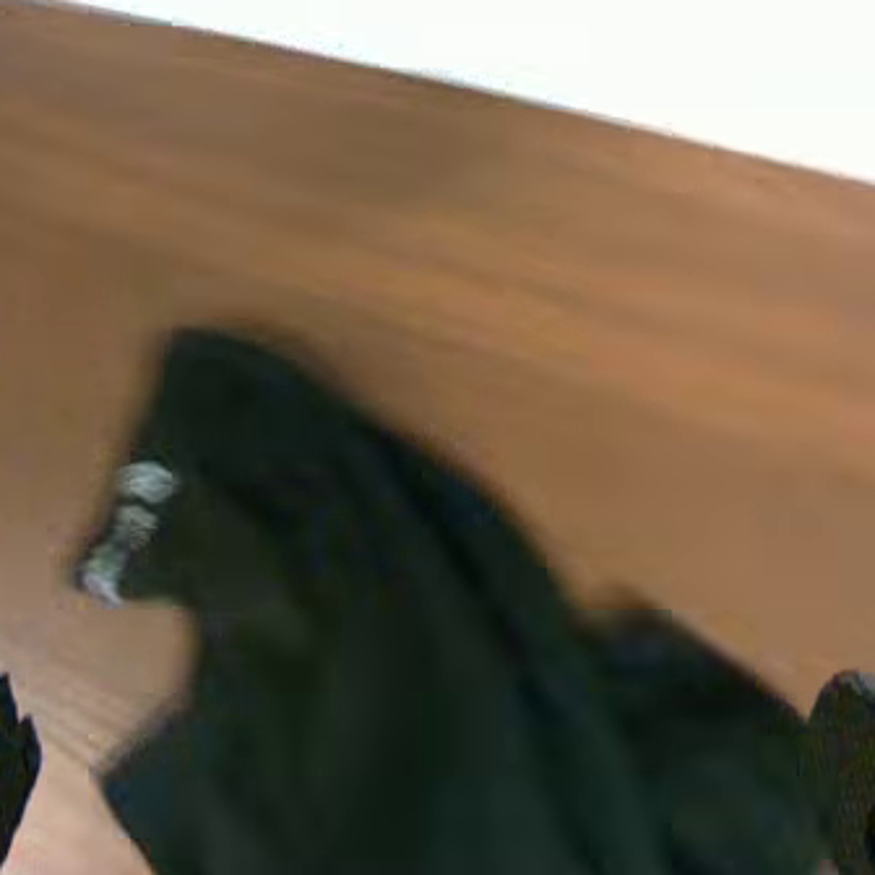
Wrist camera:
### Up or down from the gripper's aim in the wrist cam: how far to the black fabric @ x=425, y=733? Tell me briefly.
Looks like 21.6 cm down.

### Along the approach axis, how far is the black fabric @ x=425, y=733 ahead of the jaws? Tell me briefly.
21.0 cm along the approach axis.

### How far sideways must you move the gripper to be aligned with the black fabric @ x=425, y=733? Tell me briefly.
Looks like 0.4 cm right.

